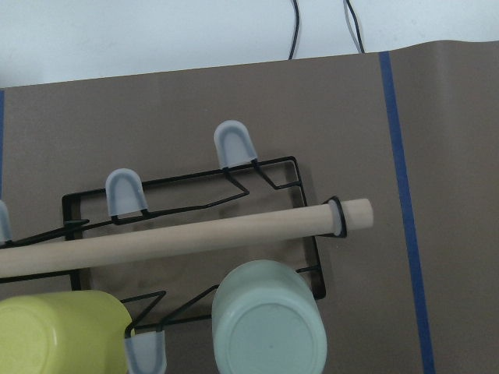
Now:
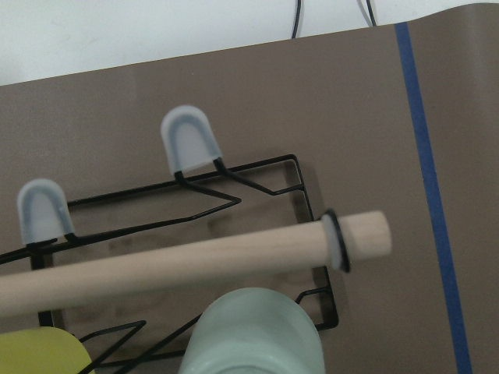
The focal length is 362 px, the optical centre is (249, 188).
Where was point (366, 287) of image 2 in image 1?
[349, 267]
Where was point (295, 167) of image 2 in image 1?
[294, 167]
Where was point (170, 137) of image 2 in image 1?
[221, 143]
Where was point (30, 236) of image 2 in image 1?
[114, 210]
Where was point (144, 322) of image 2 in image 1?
[164, 292]
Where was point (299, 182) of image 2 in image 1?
[296, 180]
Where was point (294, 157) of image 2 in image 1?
[293, 158]
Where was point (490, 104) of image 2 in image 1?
[452, 122]
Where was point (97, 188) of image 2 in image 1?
hidden
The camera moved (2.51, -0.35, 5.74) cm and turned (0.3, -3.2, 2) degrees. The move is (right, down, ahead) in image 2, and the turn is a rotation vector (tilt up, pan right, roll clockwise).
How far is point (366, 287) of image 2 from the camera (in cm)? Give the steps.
In image 1: (349, 267)
Lens distortion: small
Without the rotation = (349, 267) rotated by (-0.3, 3.2, -2) degrees = (374, 266)
Disparity in y = 266 - 287 = -21 px
Pixels from centre = 266 - 188 = 78 px
Depth = (focal length * move down - pixels from centre * move ahead) / disparity = (362 * (-0.35) - 78 * 5.74) / (-21) = (-126.7 - 447.72) / (-21) = -574.42 / (-21) = 27.4 cm
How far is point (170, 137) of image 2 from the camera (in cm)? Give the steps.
In image 1: (221, 143)
Lens distortion: small
Without the rotation = (221, 143) rotated by (-0.3, 3.2, -2) degrees = (240, 146)
Disparity in x = 240 - 170 = 70 px
Pixels from centre = 240 - 249 = -9 px
Depth = (focal length * move right - pixels from centre * move ahead) / disparity = (362 * 2.51 - (-9) * 5.74) / 70 = (908.62 - (-51.66)) / 70 = 960.28 / 70 = 13.7 cm
